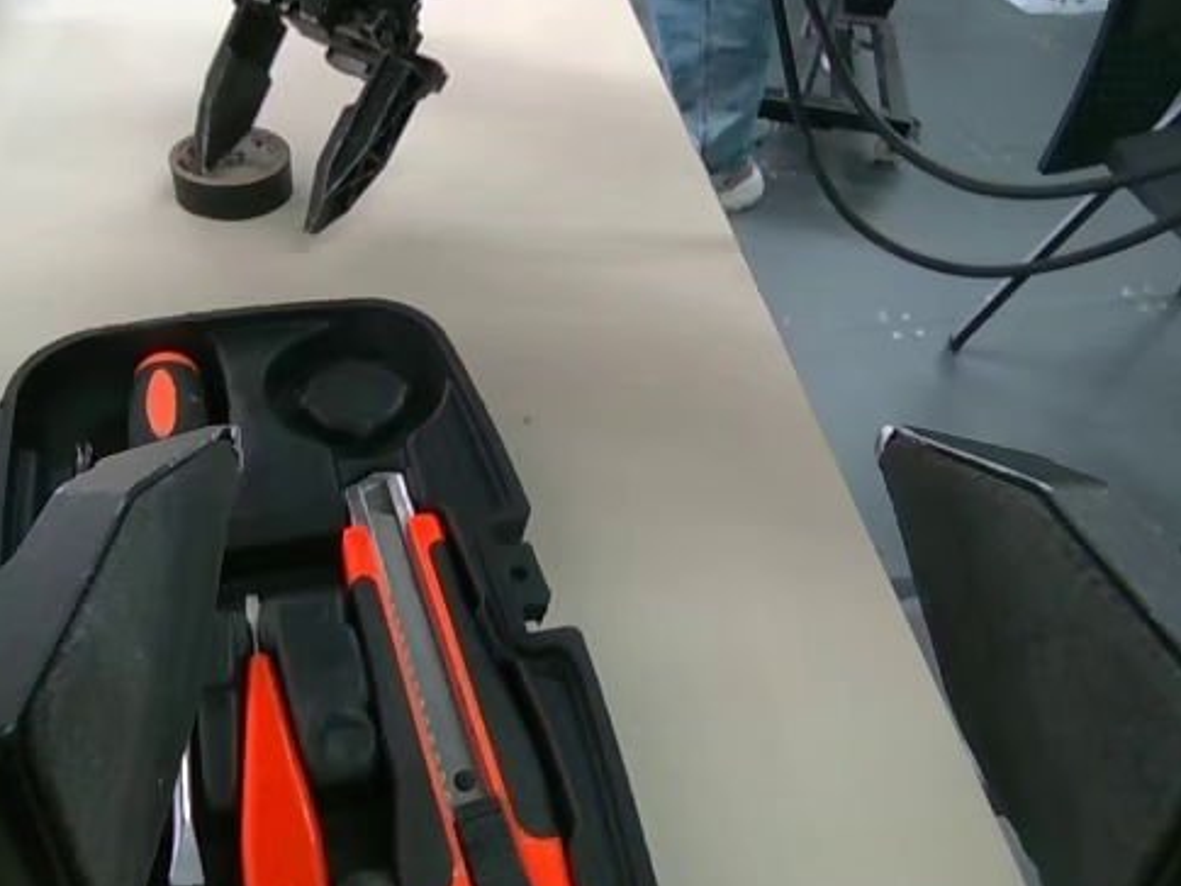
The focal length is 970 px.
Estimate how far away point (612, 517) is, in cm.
30.8
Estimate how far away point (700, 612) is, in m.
0.284
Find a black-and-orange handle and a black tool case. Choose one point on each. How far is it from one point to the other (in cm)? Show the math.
Black-and-orange handle: at (169, 407), depth: about 29.3 cm
Black tool case: at (342, 395), depth: about 31.2 cm
Gap across the image: about 5.0 cm
Depth gap = 31.2 - 29.3 = 1.9 cm
Total distance = sqrt(gap across the image^2 + depth gap^2) = sqrt(5.0^2 + 1.9^2) = 5.3 cm
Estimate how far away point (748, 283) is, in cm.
40.1
